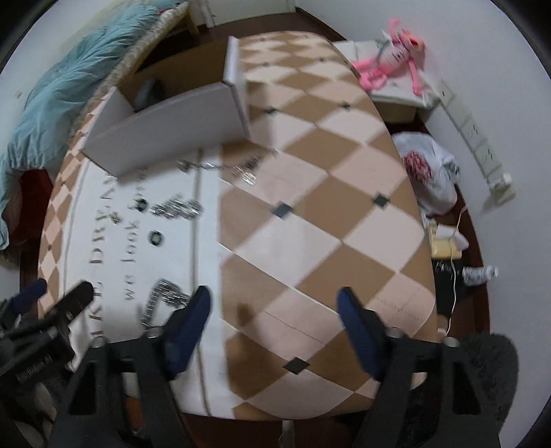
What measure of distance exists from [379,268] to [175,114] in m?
0.209

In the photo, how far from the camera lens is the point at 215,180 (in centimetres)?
18.5

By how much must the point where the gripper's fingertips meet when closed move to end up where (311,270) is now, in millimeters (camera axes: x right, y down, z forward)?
(26, -10, 25)

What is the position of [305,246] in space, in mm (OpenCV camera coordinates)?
(24, 9, 159)

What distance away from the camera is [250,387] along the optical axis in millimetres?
132

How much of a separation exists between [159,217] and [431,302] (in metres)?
0.254

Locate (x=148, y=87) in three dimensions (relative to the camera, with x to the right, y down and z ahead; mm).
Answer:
(-152, -179, 178)

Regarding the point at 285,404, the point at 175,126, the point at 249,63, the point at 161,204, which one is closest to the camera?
the point at 285,404

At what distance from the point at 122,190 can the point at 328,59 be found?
338 mm

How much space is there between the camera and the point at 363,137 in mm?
182

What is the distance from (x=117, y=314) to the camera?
0.522 feet

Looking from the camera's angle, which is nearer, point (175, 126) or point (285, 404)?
point (285, 404)

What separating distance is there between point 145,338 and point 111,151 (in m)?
0.200

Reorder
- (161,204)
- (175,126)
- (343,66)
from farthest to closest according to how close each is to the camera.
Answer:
(343,66), (161,204), (175,126)

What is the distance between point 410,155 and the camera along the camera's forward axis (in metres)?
0.487

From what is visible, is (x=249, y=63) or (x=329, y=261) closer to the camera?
(x=329, y=261)

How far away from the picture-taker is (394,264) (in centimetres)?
14.7

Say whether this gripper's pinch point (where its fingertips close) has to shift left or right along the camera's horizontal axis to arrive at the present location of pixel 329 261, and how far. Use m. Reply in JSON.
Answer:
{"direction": "right", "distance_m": 0.040}

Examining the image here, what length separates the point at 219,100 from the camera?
0.468 feet

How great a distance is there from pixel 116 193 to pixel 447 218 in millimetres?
869

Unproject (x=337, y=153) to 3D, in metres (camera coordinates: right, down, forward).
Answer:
(0.058, -0.074, 0.179)

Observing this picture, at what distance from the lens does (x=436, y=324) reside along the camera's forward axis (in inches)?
5.07

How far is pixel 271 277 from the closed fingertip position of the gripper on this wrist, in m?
0.027

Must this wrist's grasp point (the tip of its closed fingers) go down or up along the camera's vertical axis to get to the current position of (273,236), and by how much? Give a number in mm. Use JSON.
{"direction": "up", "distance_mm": 35}

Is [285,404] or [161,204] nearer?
[285,404]

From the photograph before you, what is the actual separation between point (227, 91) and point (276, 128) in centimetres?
7.2

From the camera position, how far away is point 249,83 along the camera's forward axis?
22.6 cm
